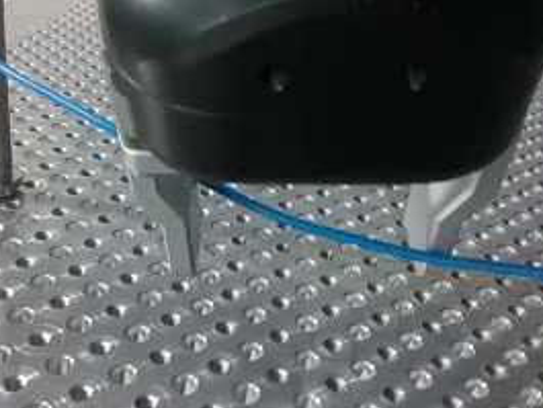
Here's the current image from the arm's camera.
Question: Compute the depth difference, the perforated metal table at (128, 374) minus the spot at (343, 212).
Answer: Around -11.7 cm, I think.

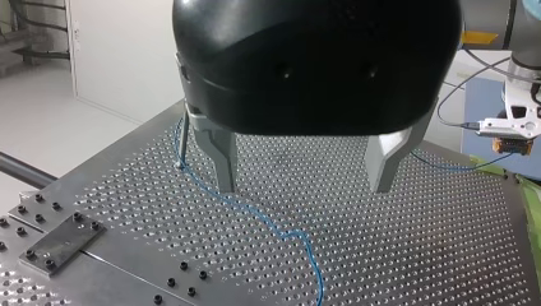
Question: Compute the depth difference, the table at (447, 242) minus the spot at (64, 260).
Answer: Around 20.9 cm, I think.

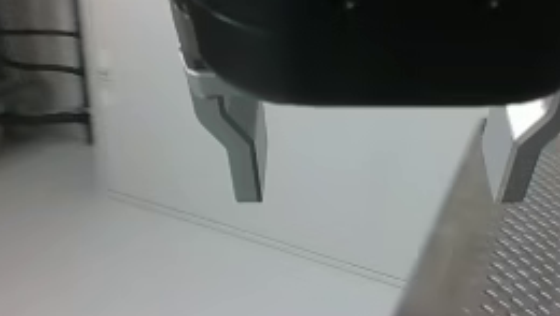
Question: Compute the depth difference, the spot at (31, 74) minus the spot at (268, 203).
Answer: Around 40.2 cm, I think.

